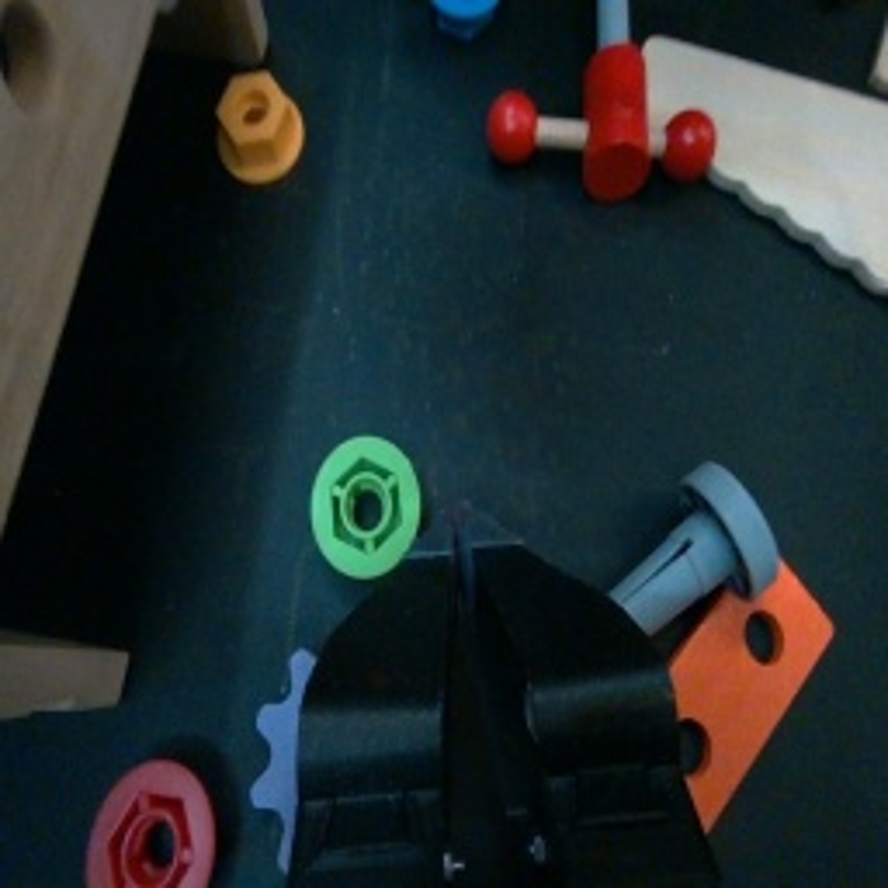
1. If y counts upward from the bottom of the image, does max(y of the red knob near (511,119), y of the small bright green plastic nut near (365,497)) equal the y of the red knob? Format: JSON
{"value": "yes"}
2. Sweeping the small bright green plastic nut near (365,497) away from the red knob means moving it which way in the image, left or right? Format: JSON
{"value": "left"}
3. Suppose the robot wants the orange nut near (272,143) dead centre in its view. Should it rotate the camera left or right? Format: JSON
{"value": "left"}
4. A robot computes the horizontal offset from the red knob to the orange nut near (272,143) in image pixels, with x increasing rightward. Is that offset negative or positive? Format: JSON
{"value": "negative"}
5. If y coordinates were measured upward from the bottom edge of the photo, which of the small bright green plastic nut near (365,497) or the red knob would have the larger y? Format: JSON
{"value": "the red knob"}
